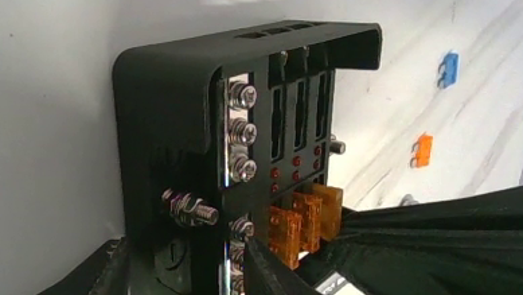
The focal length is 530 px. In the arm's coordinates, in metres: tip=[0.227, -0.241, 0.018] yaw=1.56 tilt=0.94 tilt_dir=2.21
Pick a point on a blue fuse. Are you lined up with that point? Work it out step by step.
Blue fuse: at (449, 65)
Going straight down, the gripper lands at: (163, 244)
Error right in the picture ≈ 0.252 m
Error up in the picture ≈ 0.023 m
Picture right, in the arm's axes = (cos(yaw), sin(yaw)) = (cos(1.56), sin(1.56)) = (0.011, 1.000)
Picture up, in the arm's axes = (-sin(yaw), cos(yaw)) = (-1.000, 0.011)
Move = error right × picture right + error up × picture up = 0.252 × (0.011, 1.000) + 0.023 × (-1.000, 0.011) = (-0.020, 0.252) m
Target = tip + move = (0.227, -0.241) + (-0.020, 0.252) = (0.207, 0.011) m
Length of the move = √((-0.020)² + 0.252²) = 0.253 m
Lined up (within 0.02 m)? 0.253 ≥ 0.02, so no
